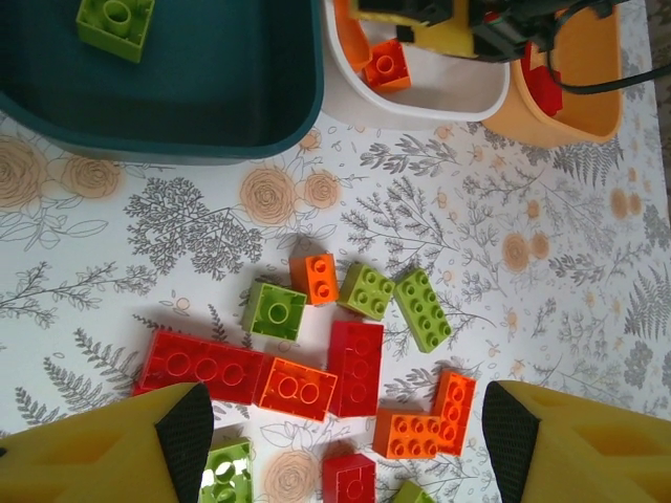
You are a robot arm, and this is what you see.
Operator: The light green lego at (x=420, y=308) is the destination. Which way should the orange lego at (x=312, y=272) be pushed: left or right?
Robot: Right
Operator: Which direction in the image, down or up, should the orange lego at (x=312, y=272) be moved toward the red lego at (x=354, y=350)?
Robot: Down
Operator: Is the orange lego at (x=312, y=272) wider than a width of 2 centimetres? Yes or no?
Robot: Yes
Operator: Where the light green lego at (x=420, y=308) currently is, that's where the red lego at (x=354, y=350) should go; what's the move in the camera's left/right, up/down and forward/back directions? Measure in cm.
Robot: Right by 5.4 centimetres, up by 2.3 centimetres, forward by 4.5 centimetres
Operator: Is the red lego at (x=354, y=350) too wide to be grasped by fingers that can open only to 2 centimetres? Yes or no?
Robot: Yes
